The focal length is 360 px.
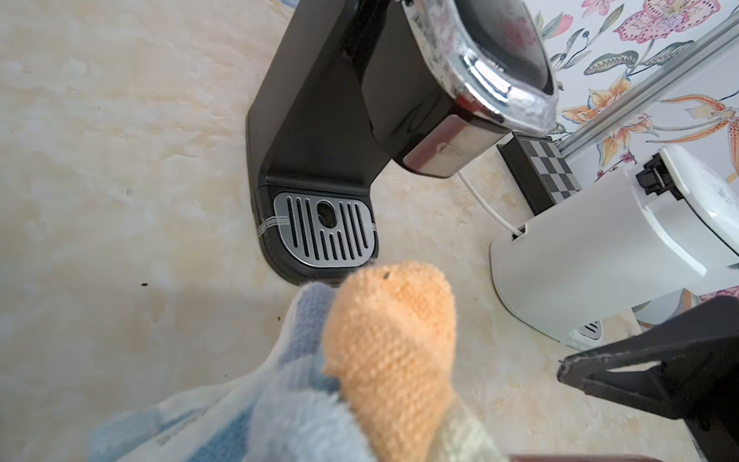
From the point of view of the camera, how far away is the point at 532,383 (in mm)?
424

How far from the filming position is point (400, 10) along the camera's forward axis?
19.1cm

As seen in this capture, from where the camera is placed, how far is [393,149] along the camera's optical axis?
8.41 inches

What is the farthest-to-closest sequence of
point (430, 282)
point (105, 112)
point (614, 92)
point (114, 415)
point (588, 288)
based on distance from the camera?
point (614, 92) → point (588, 288) → point (105, 112) → point (114, 415) → point (430, 282)

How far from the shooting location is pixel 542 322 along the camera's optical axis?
457mm

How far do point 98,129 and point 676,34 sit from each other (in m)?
0.93

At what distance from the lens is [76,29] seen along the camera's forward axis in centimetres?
31.4

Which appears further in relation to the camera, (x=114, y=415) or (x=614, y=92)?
(x=614, y=92)

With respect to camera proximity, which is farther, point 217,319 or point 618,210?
point 618,210

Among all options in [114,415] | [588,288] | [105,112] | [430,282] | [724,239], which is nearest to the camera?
[430,282]

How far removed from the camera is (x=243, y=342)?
0.27 m

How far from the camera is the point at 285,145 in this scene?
296 mm

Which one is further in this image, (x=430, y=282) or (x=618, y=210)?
(x=618, y=210)

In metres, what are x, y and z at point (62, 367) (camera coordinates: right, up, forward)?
(-0.177, -0.074, 0.215)

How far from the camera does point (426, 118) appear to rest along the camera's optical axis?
0.19 metres

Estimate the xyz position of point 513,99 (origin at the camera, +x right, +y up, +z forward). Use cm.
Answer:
(6.8, 5.8, 16.6)

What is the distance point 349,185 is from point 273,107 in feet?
0.33

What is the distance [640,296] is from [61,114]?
56.3cm

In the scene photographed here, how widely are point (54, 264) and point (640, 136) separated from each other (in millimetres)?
982

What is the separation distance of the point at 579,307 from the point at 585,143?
1.934 feet

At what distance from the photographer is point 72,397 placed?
212 mm

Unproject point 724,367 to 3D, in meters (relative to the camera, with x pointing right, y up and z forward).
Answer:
(0.152, -0.055, 0.149)

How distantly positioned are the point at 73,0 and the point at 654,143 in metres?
0.97
